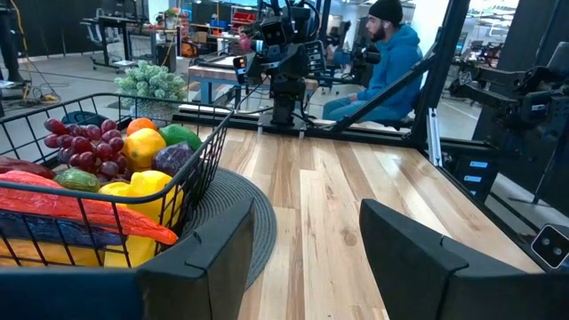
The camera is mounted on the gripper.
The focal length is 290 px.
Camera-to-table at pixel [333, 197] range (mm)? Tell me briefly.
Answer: 483 millimeters, roughly.
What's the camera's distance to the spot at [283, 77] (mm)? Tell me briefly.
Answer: Estimated at 679 millimeters.
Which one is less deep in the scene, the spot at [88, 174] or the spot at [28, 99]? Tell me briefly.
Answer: It looks like the spot at [88, 174] is nearer.
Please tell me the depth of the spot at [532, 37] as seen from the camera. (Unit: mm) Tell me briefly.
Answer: 2485 millimeters, roughly.
